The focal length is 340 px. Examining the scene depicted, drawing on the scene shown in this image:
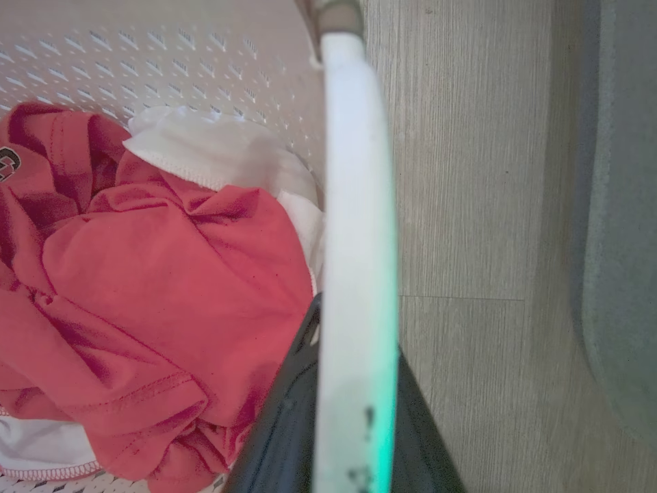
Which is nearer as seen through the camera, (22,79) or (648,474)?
(22,79)

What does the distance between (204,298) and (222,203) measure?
46mm

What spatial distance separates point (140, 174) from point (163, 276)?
0.061 m

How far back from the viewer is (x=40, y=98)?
175 millimetres

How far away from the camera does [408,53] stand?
1.036 ft

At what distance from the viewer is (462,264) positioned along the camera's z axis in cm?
30.8

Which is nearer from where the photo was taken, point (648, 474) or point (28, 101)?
point (28, 101)

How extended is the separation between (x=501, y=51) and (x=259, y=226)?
0.956 ft

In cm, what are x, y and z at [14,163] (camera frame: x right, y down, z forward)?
(-16.4, -4.3, 17.7)

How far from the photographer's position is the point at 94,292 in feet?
0.523

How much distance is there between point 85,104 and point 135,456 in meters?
0.180

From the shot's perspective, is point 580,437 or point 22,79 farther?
point 580,437

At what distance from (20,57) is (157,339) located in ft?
0.472

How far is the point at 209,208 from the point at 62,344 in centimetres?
8.6

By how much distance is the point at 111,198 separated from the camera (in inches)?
6.85

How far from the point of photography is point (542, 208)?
29.3 centimetres

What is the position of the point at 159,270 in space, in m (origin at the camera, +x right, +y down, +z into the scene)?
(-0.078, 0.011, 0.160)

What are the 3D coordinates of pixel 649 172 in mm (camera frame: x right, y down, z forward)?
(138, -32, 136)

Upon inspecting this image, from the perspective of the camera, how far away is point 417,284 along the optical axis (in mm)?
315

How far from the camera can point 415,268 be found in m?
0.316

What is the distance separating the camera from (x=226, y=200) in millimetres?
166
